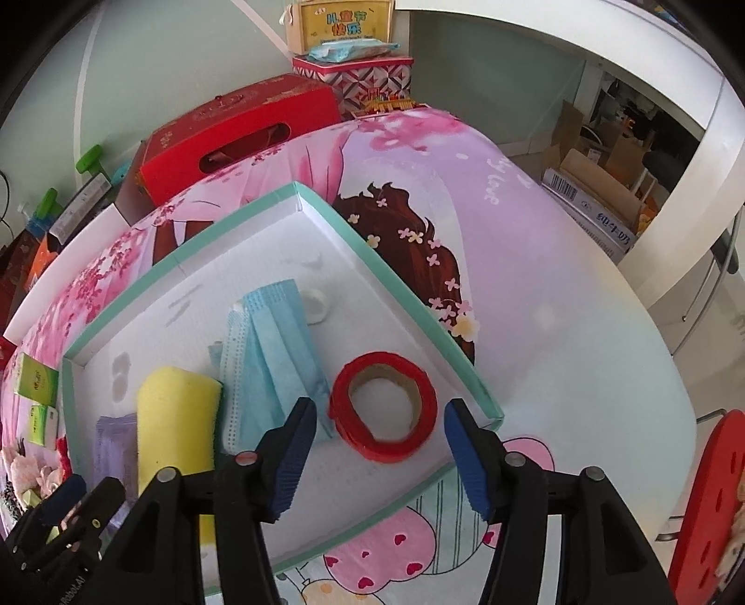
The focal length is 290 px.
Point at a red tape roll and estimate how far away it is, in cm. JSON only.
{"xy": [378, 364], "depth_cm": 15.0}
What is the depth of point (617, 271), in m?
0.20
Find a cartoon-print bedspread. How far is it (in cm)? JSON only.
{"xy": [407, 177], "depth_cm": 24.6}
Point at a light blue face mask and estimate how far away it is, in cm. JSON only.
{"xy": [270, 366], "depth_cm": 13.6}
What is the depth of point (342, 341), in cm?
17.7
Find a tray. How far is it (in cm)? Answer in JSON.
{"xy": [288, 234], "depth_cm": 22.1}
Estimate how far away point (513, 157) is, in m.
1.08
